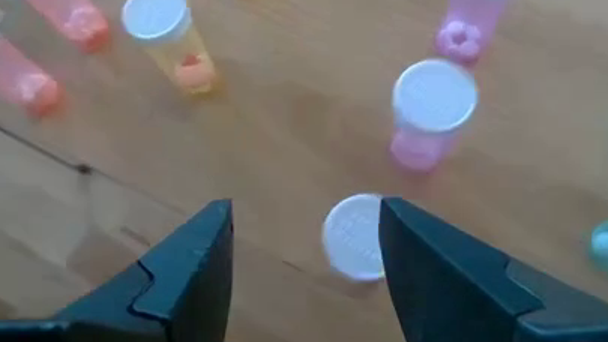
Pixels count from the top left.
Point (491, 297) sits 6.8 cm from the camera.
The range from the camera to point (105, 168) is 23.7 cm.
In terms of distance to the camera, between point (392, 204) and point (469, 275) the larger belongs to point (392, 204).
Point (548, 66) lies at roughly 23.0 cm from the camera.
